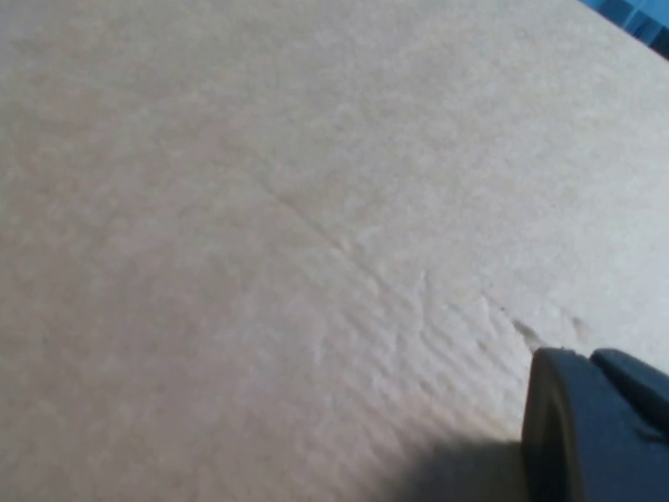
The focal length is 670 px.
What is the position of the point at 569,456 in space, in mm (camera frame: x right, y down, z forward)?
(29, 25, 83)

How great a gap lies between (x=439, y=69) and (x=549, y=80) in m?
0.041

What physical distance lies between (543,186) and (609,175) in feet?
0.089

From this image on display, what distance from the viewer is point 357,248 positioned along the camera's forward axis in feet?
0.488

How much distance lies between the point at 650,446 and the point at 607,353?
31 millimetres

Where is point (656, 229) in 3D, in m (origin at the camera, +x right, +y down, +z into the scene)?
(0.089, -0.006, 0.190)

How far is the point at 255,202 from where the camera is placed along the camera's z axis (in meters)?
0.148

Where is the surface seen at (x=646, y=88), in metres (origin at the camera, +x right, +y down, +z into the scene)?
(0.108, -0.056, 0.238)

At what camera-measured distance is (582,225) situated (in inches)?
7.12

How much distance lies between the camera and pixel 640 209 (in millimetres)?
193

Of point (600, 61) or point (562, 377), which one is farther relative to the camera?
point (600, 61)

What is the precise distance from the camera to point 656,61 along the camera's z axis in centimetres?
25.2

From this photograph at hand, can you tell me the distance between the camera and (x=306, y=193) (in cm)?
15.4

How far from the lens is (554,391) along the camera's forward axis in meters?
0.102

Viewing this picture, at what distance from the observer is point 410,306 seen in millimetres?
143

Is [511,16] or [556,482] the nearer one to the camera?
[556,482]

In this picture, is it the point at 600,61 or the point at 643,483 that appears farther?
the point at 600,61

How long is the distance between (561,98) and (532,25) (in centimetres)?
3.9

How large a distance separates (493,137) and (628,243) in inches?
1.81

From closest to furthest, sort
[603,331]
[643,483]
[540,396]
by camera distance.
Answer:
[643,483] < [540,396] < [603,331]

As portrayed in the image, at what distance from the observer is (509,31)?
9.18 inches

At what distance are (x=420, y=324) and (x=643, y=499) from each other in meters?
0.071

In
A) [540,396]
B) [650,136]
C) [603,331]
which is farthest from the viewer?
[650,136]
